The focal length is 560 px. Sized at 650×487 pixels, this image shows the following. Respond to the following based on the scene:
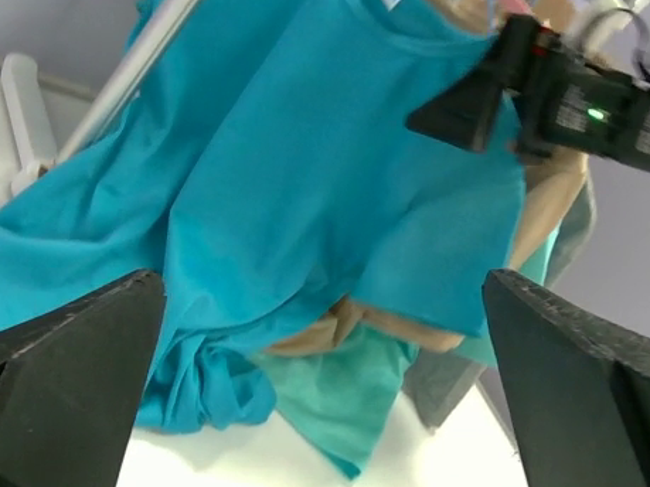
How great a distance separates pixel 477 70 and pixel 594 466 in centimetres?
35.2

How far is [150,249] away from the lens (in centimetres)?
49.2

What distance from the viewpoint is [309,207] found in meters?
0.520

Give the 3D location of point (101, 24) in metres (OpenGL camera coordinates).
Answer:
(-0.261, 0.255, -0.640)

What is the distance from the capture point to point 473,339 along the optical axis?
0.525 meters

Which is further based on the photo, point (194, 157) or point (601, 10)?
point (194, 157)

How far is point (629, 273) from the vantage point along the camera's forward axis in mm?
761

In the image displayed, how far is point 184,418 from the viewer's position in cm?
44.8

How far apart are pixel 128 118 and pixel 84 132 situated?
0.043 metres

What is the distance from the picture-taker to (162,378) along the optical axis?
44.8 centimetres

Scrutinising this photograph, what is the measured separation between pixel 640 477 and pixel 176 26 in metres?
0.436

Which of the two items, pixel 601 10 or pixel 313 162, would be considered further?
pixel 313 162

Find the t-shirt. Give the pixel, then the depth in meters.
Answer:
(283, 128), 0.498 meters

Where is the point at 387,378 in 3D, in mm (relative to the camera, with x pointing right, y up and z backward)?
(76, -164, -678)

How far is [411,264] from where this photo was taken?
500mm

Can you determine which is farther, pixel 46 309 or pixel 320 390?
pixel 320 390

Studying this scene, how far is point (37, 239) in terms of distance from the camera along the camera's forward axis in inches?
16.81

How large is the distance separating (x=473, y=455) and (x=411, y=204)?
388 millimetres
